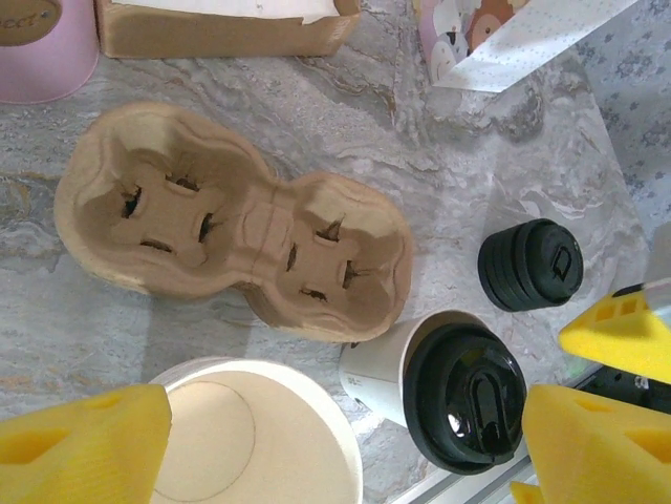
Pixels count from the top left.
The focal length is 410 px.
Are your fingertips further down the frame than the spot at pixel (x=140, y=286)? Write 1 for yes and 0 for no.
1.
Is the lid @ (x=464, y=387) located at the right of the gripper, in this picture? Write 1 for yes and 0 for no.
1
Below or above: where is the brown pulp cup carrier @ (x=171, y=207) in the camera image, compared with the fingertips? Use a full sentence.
The brown pulp cup carrier @ (x=171, y=207) appears above the fingertips in the camera image.
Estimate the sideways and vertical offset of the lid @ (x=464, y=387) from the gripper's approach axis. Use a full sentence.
The alignment correction needed for the lid @ (x=464, y=387) in the end effector's frame is 7.0 centimeters right and 10.2 centimeters down.
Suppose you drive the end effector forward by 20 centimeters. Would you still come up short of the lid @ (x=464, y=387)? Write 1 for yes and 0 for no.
0
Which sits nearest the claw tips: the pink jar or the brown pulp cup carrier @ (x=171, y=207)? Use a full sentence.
When the pink jar and the brown pulp cup carrier are compared by distance to the fingertips, the closer is the brown pulp cup carrier.
